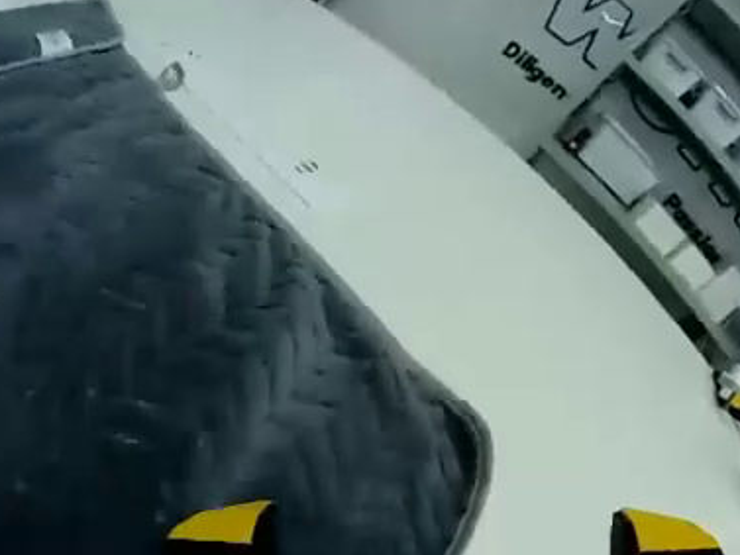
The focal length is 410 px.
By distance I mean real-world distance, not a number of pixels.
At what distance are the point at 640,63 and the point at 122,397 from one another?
213.6 cm

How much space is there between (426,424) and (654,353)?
47.0cm

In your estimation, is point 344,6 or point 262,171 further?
point 344,6

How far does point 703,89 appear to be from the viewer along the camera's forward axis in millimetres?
1344

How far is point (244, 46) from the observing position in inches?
16.88

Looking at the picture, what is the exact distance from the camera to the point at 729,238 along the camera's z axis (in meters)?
1.790

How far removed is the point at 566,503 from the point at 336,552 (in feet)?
0.517

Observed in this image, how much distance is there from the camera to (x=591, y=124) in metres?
1.835

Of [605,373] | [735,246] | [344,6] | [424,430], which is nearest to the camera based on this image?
[424,430]

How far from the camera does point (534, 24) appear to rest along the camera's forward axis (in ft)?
6.475

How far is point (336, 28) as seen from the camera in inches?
29.04

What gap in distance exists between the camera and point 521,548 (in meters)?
0.169

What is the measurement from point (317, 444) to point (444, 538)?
0.230 ft

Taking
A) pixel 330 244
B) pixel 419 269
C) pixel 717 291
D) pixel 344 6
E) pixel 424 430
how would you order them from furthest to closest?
pixel 344 6 → pixel 717 291 → pixel 419 269 → pixel 330 244 → pixel 424 430

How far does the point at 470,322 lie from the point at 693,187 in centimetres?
242.3

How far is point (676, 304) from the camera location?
201.4 cm

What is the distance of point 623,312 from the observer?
50.8 centimetres

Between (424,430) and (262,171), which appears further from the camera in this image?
(262,171)

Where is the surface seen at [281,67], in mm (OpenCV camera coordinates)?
(-109, -244, 432)

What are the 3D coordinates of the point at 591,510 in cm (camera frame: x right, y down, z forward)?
(14.0, 15.0, 21.0)

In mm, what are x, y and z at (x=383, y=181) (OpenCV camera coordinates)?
(11, -85, 360)

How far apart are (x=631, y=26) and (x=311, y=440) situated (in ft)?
8.593

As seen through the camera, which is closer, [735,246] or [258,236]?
[258,236]
